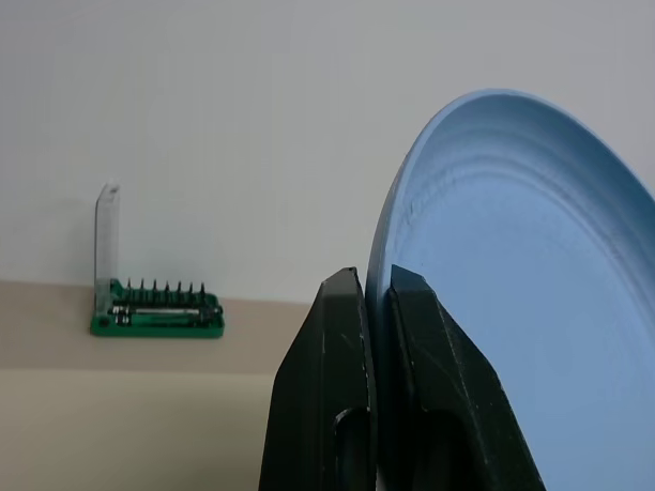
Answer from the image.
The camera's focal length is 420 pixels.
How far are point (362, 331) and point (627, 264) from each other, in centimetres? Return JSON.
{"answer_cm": 18.0}
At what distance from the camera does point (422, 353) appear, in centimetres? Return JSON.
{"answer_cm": 6.5}
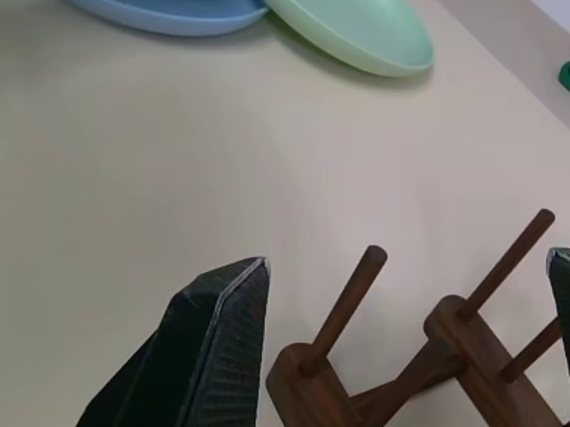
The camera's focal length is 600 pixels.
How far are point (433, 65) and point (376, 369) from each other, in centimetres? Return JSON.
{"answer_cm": 33.1}
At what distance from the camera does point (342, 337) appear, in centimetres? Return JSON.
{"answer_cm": 28.6}
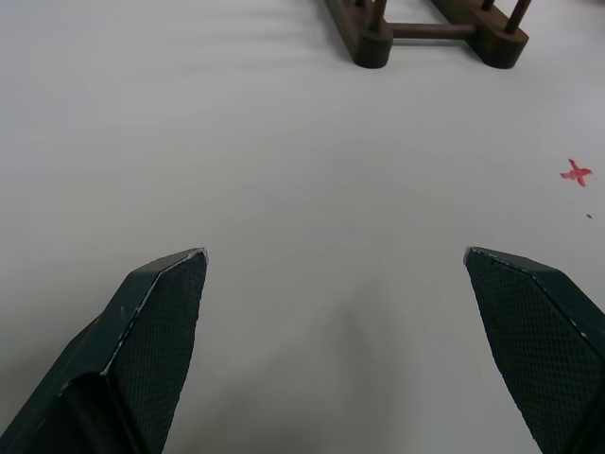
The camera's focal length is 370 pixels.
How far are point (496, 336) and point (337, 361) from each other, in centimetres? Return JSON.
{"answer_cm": 4.4}
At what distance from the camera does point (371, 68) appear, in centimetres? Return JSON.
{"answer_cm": 22.5}
